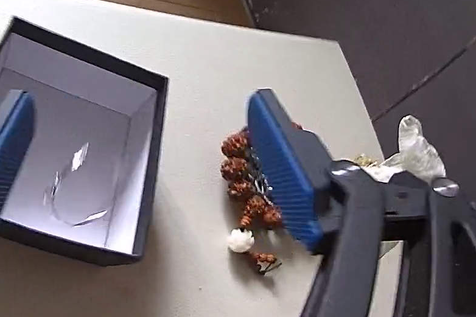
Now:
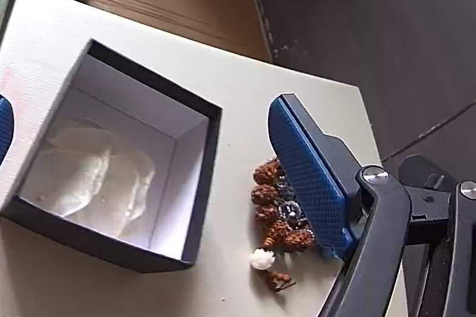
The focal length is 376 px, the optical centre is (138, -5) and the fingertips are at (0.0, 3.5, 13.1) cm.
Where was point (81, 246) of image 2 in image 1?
[31, 242]
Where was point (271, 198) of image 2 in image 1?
[242, 172]
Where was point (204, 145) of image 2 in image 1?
[152, 121]
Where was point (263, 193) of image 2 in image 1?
[233, 168]
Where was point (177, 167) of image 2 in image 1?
[131, 147]
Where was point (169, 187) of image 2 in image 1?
[124, 170]
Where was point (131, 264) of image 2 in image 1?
[88, 259]
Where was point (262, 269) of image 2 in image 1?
[241, 251]
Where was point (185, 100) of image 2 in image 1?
[126, 72]
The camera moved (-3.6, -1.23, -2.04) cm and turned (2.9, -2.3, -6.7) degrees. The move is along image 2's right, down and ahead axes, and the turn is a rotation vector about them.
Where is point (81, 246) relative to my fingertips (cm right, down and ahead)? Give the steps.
Match in image 1: (31, 242)
Lens distortion: too large to triangulate
Depth ≈ 17.7 cm
Right of the camera ≈ -3.2 cm
Down from the camera ≈ 14.3 cm
Offset = (right, down, depth) − fingertips = (-3.2, 14.3, 17.7) − (0.0, 3.5, 13.1) = (-3.2, 10.8, 4.6) cm
Between the fingers? no
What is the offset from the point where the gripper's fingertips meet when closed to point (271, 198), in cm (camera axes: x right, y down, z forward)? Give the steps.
Match in image 1: (242, 172)
Lens distortion: too large to triangulate
Depth ≈ 24.7 cm
Right of the camera ≈ 10.2 cm
Down from the camera ≈ 15.7 cm
Offset = (right, down, depth) − fingertips = (10.2, 15.7, 24.7) − (0.0, 3.5, 13.1) = (10.2, 12.2, 11.6) cm
Between the fingers? no
